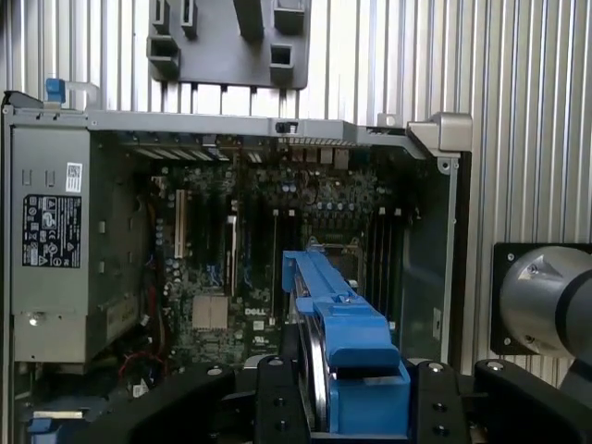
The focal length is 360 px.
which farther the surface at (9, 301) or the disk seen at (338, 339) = the surface at (9, 301)
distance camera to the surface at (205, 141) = 35.2 cm
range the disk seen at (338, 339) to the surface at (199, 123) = 26.1 cm
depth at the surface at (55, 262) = 31.8 cm
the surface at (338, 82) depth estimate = 48.8 cm
